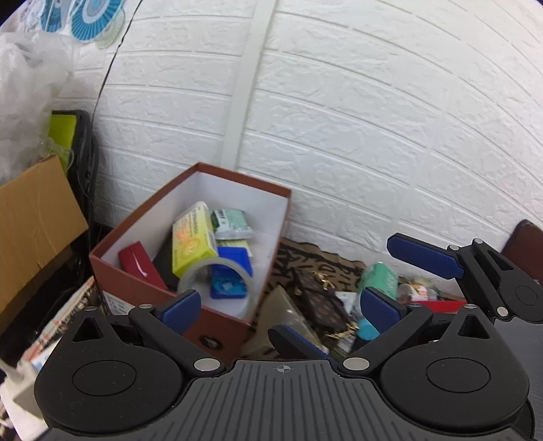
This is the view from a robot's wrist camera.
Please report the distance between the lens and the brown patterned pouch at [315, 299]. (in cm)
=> Around 32.5 centimeters
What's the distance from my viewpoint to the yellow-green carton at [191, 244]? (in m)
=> Around 0.329 meters
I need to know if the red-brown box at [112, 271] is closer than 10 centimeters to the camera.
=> No
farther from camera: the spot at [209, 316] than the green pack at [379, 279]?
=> No
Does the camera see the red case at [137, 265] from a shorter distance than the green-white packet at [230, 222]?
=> Yes
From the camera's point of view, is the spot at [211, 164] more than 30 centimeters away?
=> Yes
